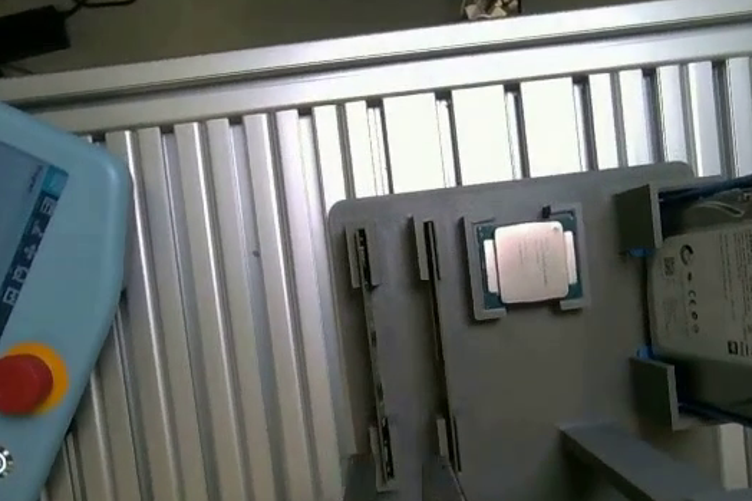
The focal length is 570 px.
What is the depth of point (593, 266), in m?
0.318
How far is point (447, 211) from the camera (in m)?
0.318
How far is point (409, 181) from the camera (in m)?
0.325
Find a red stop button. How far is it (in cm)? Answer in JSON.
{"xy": [16, 381], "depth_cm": 27.4}
